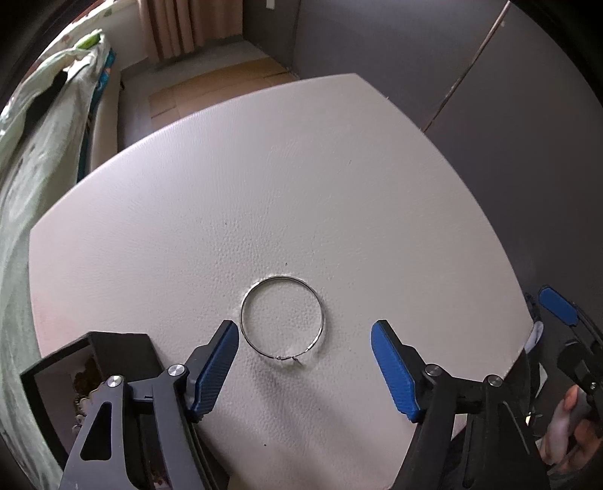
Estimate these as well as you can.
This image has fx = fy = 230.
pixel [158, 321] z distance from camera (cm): 12
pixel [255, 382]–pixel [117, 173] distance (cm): 21
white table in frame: Y
